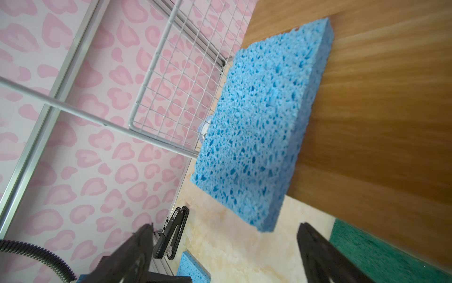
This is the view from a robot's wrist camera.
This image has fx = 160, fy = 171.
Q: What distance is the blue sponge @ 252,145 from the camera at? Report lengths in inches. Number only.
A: 4.0
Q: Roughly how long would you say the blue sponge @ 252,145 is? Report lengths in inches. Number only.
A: 4.7
